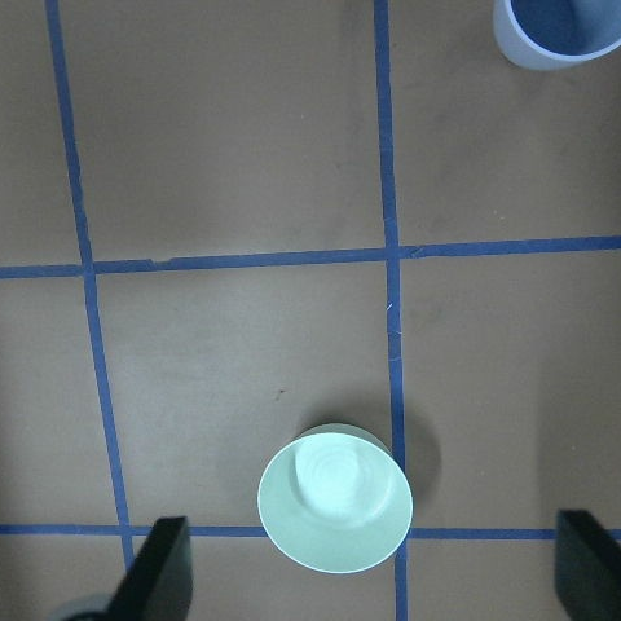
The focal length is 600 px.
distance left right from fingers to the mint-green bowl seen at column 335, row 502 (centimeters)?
0.6 cm left
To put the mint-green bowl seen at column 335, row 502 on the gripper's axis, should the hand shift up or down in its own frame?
down
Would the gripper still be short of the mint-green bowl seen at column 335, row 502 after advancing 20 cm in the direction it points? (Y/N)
Y
